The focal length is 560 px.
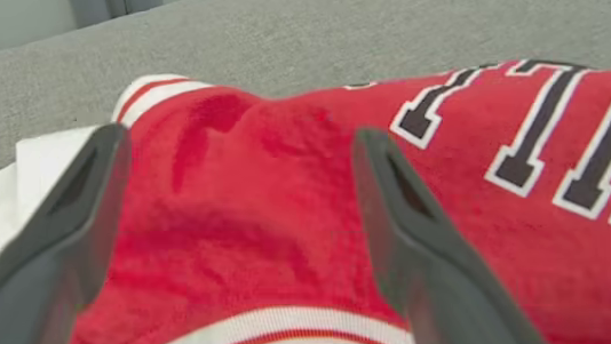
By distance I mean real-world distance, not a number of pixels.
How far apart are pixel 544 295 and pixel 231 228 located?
0.296ft

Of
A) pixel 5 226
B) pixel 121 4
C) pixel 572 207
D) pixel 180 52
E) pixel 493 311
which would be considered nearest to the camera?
pixel 493 311

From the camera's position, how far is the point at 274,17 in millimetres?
324

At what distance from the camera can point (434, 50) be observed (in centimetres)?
31.0

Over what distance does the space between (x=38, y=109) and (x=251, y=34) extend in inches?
4.85

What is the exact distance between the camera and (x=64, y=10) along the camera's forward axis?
1.995 feet

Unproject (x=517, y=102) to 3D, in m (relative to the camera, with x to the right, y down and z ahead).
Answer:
(0.064, -0.022, 0.180)

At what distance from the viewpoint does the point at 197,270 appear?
0.178 metres

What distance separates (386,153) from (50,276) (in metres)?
0.058

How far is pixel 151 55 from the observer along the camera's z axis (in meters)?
0.294

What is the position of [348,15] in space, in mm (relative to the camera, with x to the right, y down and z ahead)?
(26, -93, 328)

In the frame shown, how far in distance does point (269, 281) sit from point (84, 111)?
14.4 centimetres

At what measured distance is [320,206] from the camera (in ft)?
0.611

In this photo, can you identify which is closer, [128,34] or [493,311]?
[493,311]

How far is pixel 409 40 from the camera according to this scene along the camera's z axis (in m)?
0.314

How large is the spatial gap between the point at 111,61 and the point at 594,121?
0.743 feet

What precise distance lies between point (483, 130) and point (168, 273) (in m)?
0.108

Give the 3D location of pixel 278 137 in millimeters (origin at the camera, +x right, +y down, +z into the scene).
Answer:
(-9, -12, 190)

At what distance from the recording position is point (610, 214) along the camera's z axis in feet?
0.549

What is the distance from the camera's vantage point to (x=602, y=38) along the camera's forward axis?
329 mm

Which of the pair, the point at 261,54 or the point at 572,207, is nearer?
the point at 572,207

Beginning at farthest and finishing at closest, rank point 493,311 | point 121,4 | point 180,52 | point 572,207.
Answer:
point 121,4, point 180,52, point 572,207, point 493,311

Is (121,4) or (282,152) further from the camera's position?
(121,4)
